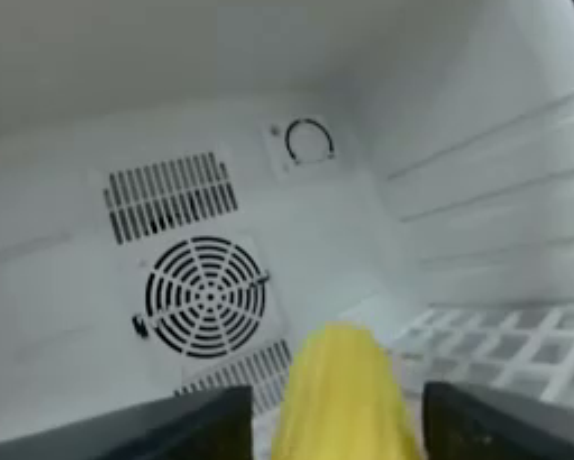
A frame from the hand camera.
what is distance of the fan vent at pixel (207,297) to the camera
about 236 mm
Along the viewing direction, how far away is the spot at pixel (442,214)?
about 254 mm
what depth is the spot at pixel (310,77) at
about 270 mm
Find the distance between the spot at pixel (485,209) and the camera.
about 218 mm
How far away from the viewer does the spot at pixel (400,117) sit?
about 261 mm
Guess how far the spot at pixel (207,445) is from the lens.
about 72 mm
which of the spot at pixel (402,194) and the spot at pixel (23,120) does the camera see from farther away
the spot at pixel (402,194)
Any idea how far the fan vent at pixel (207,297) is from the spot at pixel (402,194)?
about 182 mm
